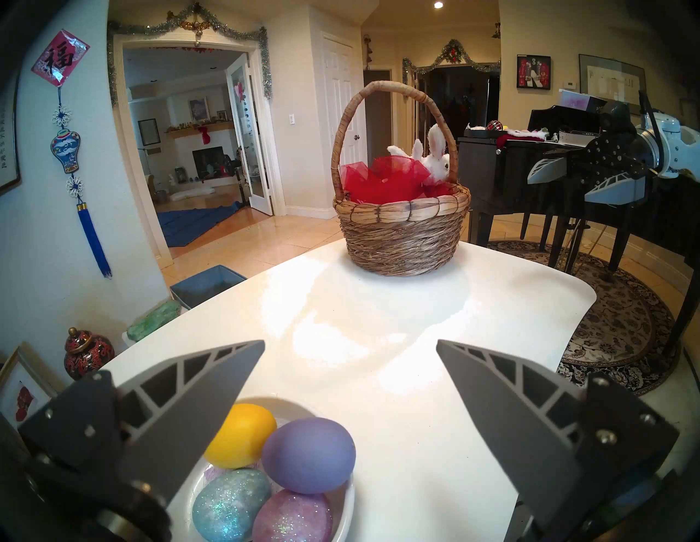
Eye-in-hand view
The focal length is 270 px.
How far does the surface at [512, 338] lie from the point of view of this shot? A rough figure will do.

1 foot

depth from camera for the surface at [318, 336]
A rough figure will do.

1 foot

If you measured from the camera, would the surface at [247, 239] or the surface at [400, 398] be closer?

The surface at [400, 398]

